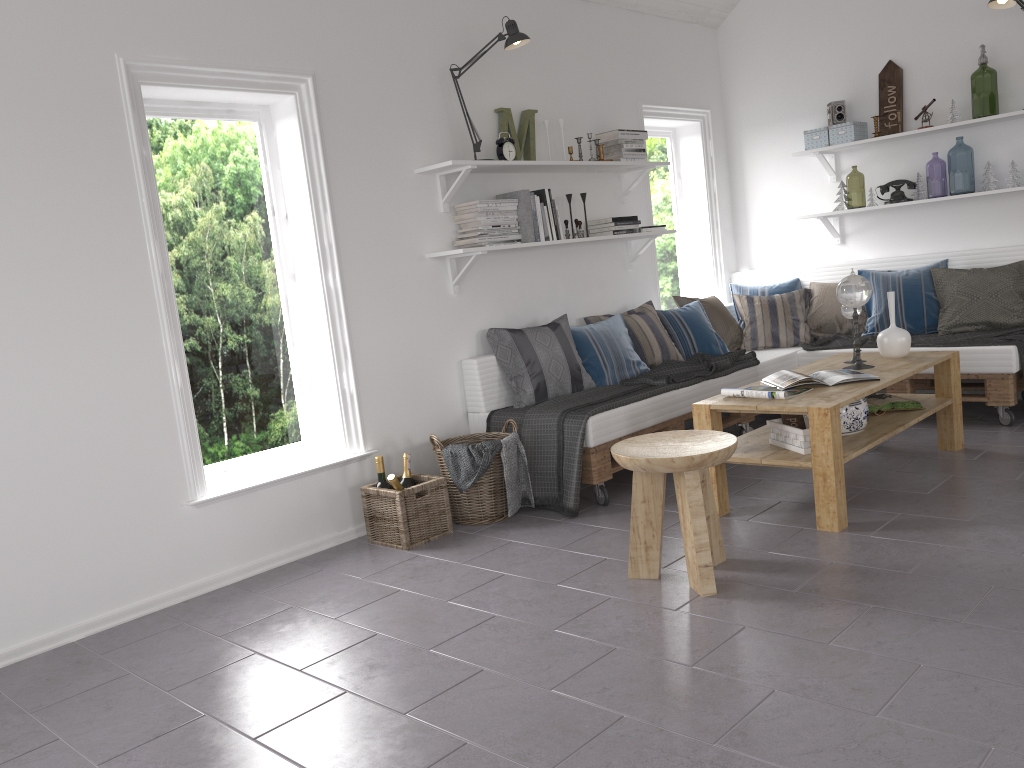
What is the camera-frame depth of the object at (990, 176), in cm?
518.1
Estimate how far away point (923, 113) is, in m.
5.296
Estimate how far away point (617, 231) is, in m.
5.235
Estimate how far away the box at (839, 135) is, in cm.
575.0
